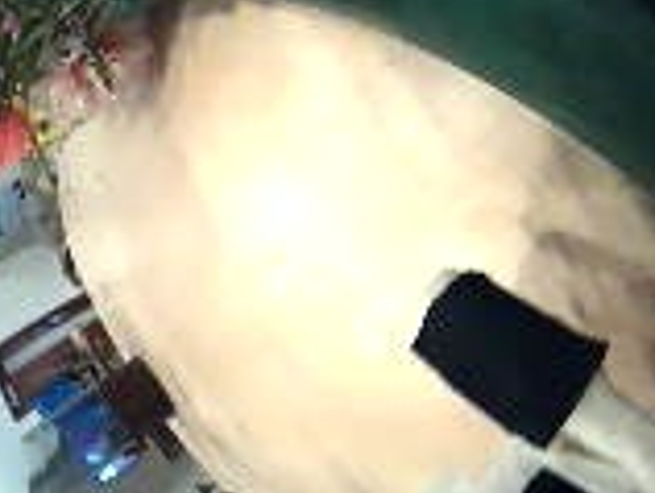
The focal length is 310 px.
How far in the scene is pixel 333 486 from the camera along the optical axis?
196 millimetres

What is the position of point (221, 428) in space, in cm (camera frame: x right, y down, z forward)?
(-12.8, 19.6, 31.5)

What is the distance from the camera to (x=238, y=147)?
0.127 m

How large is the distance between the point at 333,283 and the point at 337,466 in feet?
0.459

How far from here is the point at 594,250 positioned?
0.056 m

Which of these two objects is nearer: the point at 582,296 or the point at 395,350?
the point at 582,296

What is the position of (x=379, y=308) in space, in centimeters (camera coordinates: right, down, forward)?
(1.7, 2.1, 10.5)

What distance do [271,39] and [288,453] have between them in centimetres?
26.1

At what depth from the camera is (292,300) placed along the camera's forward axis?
13.6cm

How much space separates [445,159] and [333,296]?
65mm

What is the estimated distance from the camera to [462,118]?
69 mm

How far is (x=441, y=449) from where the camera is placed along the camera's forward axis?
108 millimetres

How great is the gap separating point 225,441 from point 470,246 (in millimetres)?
383

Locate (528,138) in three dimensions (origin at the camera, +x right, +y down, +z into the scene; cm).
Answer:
(4.3, -2.6, 6.0)

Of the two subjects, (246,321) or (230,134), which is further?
(246,321)

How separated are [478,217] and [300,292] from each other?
0.079 m

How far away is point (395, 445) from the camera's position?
127mm

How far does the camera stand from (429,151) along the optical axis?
0.252 ft

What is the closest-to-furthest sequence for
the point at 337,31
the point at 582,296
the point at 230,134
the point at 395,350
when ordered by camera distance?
the point at 582,296 < the point at 337,31 < the point at 395,350 < the point at 230,134

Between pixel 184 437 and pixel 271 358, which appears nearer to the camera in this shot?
pixel 271 358

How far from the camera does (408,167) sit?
82mm

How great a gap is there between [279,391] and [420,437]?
9.4 centimetres

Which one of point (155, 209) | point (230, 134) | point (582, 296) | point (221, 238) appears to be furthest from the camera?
point (155, 209)
